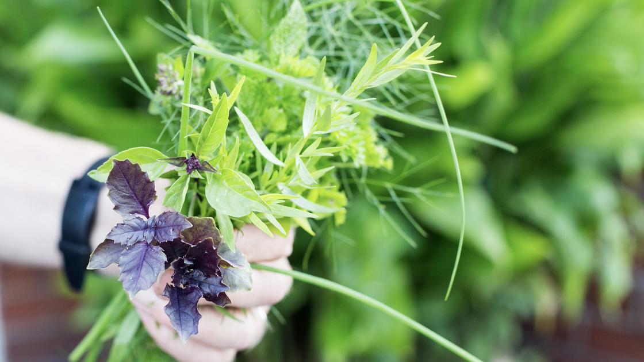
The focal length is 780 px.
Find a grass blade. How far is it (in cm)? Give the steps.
Pixel: (127, 56)
Edges: (96, 6), (151, 97)
Span in the image = √((151 − 96)² + (97 − 6)²) = 106 px
Real span ≈ 4.9 cm
Distance = focal length × real span ÷ span in the image = 780 × 4.9 ÷ 106 = 36.1 cm
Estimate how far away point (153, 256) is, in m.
0.295
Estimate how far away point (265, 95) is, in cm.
36.9
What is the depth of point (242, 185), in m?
0.303
